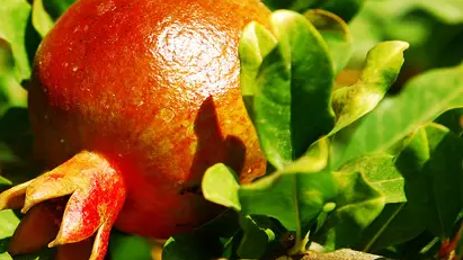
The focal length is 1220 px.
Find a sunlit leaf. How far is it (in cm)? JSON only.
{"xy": [293, 90], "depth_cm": 34.3}
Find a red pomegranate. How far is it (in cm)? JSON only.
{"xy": [134, 116], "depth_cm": 35.3}
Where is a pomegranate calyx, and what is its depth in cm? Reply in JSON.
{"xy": [68, 215], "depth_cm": 34.3}
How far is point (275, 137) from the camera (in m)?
0.346
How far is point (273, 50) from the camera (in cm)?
33.4
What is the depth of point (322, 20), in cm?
39.7
